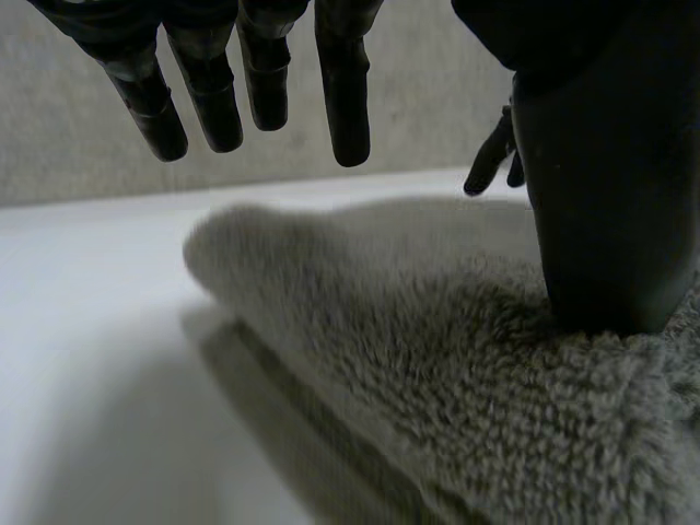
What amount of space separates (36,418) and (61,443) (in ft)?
0.097

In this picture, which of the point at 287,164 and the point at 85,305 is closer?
the point at 85,305

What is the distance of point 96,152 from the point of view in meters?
0.600

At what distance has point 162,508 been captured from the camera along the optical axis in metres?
0.209

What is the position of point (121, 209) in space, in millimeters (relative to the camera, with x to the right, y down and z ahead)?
(-286, -71, 533)

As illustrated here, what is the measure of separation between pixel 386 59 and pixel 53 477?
782 mm

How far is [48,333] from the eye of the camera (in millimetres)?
319

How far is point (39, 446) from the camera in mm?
238

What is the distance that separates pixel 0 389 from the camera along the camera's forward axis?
272mm

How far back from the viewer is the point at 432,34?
0.818 m

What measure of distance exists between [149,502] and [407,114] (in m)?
0.718

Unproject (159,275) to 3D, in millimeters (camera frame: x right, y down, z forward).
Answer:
(-172, 8, 384)

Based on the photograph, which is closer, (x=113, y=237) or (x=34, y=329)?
(x=34, y=329)

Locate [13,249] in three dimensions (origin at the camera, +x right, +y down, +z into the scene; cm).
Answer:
(-35.0, -1.7, 44.1)

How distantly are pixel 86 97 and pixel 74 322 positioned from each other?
39.4cm

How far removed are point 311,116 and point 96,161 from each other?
0.345 metres

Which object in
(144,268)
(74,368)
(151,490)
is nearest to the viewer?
(151,490)

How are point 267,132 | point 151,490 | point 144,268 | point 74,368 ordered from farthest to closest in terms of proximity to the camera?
point 267,132
point 144,268
point 74,368
point 151,490

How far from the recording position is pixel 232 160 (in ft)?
2.297

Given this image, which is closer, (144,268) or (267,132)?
(144,268)

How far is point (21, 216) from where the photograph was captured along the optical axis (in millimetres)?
521

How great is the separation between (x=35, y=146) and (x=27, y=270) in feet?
0.831

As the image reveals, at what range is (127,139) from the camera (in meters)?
0.615
